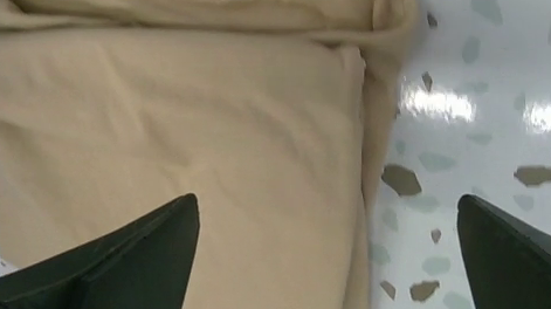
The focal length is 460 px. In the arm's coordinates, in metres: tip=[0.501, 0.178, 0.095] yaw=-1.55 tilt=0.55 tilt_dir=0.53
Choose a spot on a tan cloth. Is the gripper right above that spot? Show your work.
Tan cloth: at (136, 68)
Spot straight below the gripper: (359, 151)
Offset right in the image ≈ -0.102 m
Offset up in the image ≈ 0.028 m
Image right, in the arm's axes = (cos(yaw), sin(yaw)) = (cos(-1.55), sin(-1.55)) = (0.021, -1.000)
Image up, in the arm's axes = (-sin(yaw), cos(yaw)) = (1.000, 0.021)
Move = offset right × image right + offset up × image up = -0.102 × (0.021, -1.000) + 0.028 × (1.000, 0.021) = (0.026, 0.103) m
Goal = tip + move = (0.501, 0.178) + (0.026, 0.103) = (0.527, 0.281) m
Length of the move = √(0.026² + 0.103²) = 0.106 m
Lined up (within 0.02 m)? 0.106 ≥ 0.02, so no
